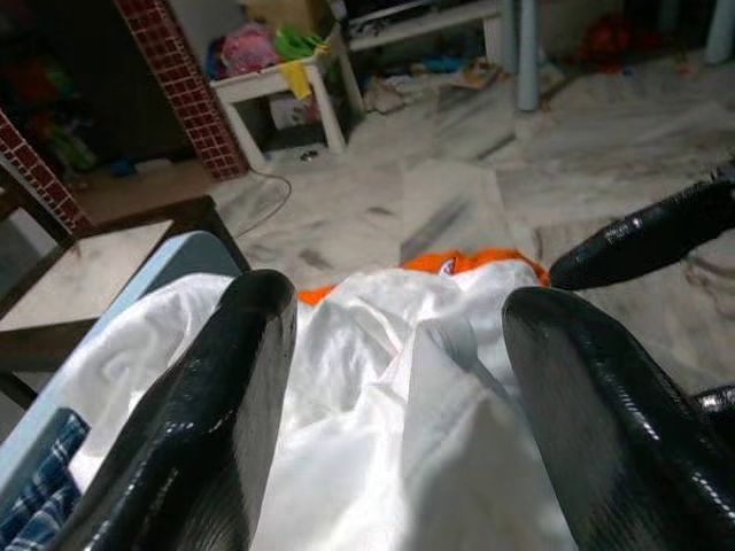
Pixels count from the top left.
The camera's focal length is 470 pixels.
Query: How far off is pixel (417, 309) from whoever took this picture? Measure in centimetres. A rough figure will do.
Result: 27 cm
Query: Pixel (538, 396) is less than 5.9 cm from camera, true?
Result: no
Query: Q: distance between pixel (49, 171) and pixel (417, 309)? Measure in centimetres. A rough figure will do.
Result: 114 cm
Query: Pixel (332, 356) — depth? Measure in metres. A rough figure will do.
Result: 0.23 m
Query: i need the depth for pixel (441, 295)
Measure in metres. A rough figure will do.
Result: 0.28 m
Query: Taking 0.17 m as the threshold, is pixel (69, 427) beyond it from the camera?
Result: yes
